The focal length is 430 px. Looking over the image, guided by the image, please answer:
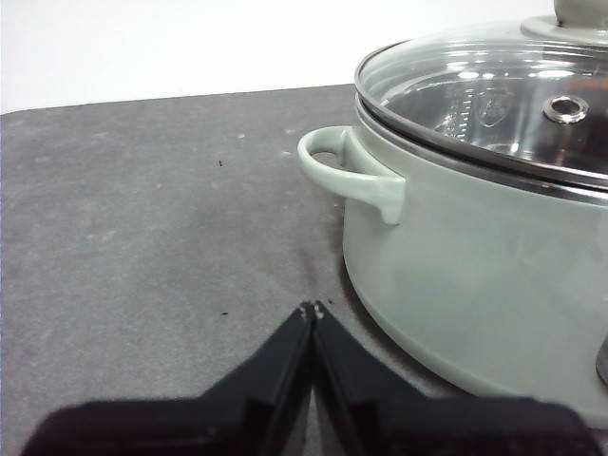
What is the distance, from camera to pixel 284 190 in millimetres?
442

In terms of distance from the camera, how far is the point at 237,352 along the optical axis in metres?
0.273

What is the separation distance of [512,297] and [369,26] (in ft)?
2.143

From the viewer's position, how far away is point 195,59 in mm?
696

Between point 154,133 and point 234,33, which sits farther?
point 234,33

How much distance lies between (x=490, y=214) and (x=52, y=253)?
34.7cm

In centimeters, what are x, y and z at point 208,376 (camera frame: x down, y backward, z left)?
(8.9, -26.0, 6.2)

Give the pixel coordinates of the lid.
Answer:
[476, 96]

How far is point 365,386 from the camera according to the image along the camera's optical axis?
0.082 meters

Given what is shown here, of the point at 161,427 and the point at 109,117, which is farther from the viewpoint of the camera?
the point at 109,117

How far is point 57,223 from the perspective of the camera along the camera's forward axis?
0.402 meters

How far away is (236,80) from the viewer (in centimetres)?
72.7

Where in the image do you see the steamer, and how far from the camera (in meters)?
[476,276], 0.191 meters

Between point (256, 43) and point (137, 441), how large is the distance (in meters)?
0.730

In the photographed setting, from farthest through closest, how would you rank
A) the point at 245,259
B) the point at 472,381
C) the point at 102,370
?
the point at 245,259
the point at 102,370
the point at 472,381

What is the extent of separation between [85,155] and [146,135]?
84 mm

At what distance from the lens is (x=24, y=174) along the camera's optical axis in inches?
19.25

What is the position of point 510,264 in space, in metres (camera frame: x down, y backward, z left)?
(0.015, -0.179, -0.082)

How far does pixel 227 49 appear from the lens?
2.289 feet
